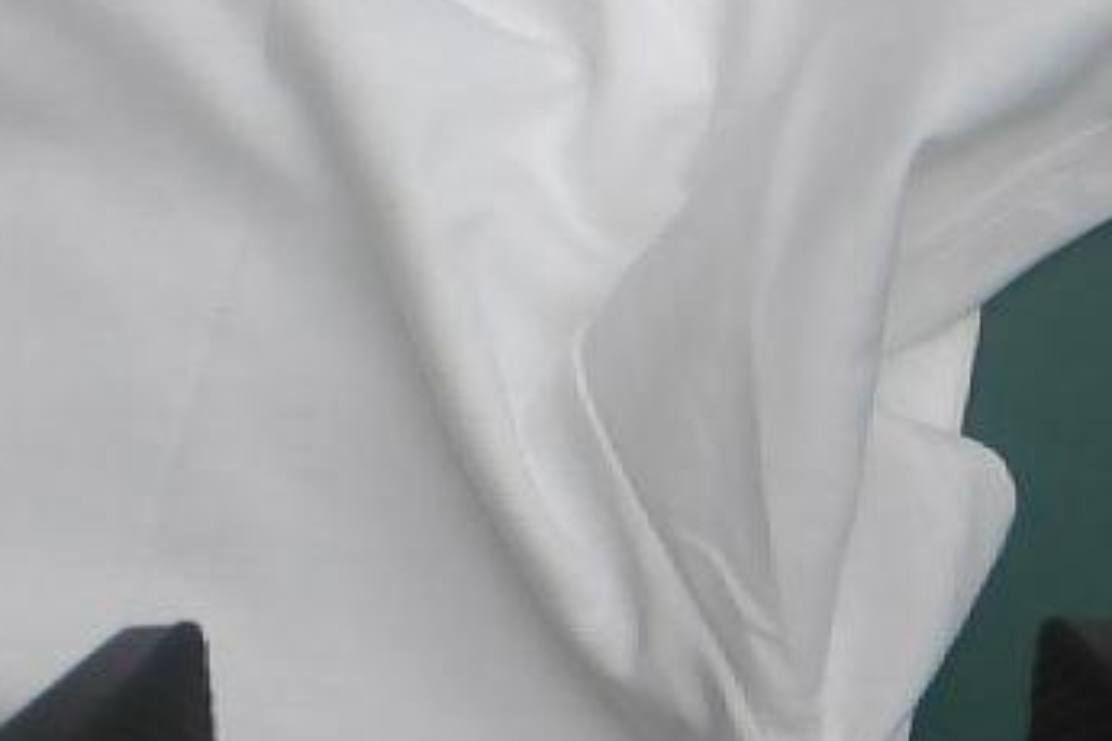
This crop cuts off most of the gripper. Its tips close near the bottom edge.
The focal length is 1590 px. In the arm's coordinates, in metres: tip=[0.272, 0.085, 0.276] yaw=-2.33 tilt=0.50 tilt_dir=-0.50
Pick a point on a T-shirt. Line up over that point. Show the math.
T-shirt: at (372, 149)
Spot straight below the gripper: (719, 614)
Error right in the image ≈ -0.069 m
Error up in the image ≈ 0.086 m
Image right, in the arm's axes = (cos(yaw), sin(yaw)) = (cos(-2.33), sin(-2.33)) = (-0.688, -0.725)
Image up, in the arm's axes = (-sin(yaw), cos(yaw)) = (0.725, -0.688)
Move = error right * image right + error up * image up = -0.069 * (-0.688, -0.725) + 0.086 * (0.725, -0.688) = (0.110, -0.009) m
Goal = tip + move = (0.272, 0.085) + (0.110, -0.009) = (0.382, 0.076) m
Distance to move = sqrt(0.110^2 + (-0.009)^2) = 0.110 m
Lined up to begin with (within 0.02 m)? 0.110 >= 0.02, so no
